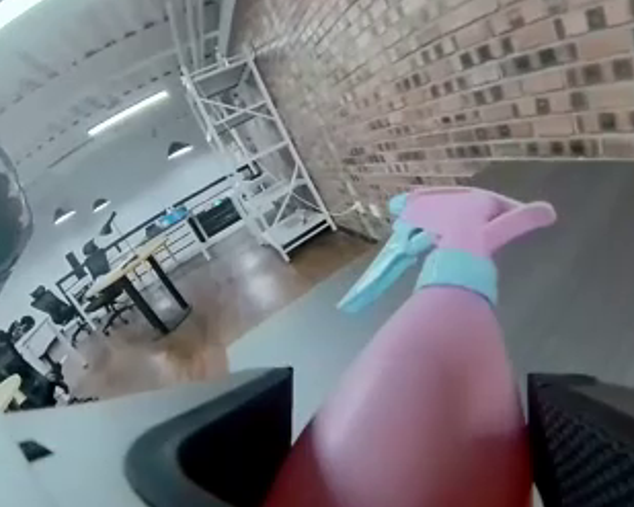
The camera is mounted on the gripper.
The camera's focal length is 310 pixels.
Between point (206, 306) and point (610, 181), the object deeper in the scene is point (206, 306).
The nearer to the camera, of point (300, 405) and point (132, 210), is point (300, 405).
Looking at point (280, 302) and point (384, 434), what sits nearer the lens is point (384, 434).
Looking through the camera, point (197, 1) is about 2.4 metres away.
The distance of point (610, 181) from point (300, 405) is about 0.6 metres.
